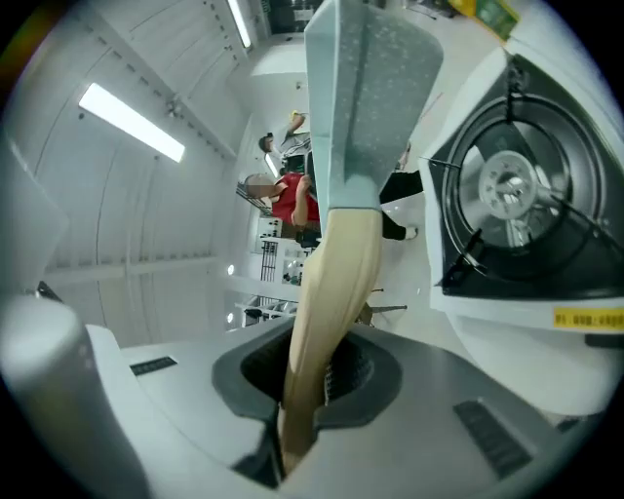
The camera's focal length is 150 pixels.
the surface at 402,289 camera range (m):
1.32
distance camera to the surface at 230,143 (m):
2.35
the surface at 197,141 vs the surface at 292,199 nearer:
surface at 292,199
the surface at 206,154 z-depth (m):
1.84
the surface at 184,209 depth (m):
1.69
